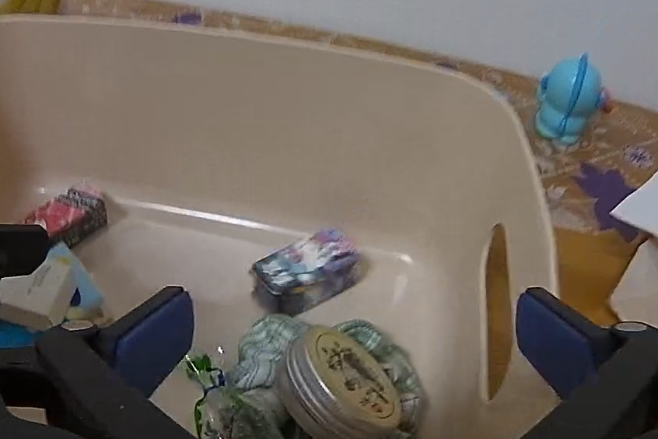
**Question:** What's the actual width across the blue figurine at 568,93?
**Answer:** Close to 1.8 inches.

